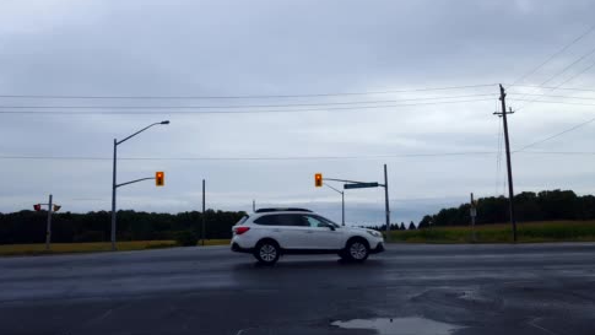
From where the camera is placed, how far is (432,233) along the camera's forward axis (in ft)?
186

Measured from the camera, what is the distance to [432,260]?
1939cm

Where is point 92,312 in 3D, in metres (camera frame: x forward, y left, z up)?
(11.20, 3.69, -2.61)

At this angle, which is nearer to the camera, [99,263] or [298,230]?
[298,230]

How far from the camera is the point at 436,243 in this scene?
36815 mm

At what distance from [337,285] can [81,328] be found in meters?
5.82

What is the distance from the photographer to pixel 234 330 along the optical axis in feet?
29.8

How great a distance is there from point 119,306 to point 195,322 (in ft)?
8.61

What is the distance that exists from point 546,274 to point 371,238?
5.57m

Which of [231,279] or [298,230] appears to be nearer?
[231,279]

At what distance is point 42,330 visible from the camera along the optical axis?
968 cm

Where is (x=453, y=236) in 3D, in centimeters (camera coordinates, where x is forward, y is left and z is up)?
(5361, -1358, -600)

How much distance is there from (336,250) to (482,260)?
461 cm

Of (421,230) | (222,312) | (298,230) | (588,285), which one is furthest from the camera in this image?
(421,230)

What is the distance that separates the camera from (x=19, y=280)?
17047 mm

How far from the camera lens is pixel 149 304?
1182 centimetres

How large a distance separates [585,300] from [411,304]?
10.8 feet

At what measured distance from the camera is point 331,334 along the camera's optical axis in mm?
8578

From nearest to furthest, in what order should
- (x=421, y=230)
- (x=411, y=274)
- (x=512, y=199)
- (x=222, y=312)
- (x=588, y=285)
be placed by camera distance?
(x=222, y=312), (x=588, y=285), (x=411, y=274), (x=512, y=199), (x=421, y=230)

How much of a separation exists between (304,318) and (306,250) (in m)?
9.12

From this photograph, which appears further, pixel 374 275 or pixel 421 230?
pixel 421 230

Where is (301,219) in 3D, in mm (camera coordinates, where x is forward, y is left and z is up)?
(19177, -116, -1603)

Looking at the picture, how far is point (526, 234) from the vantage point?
181ft
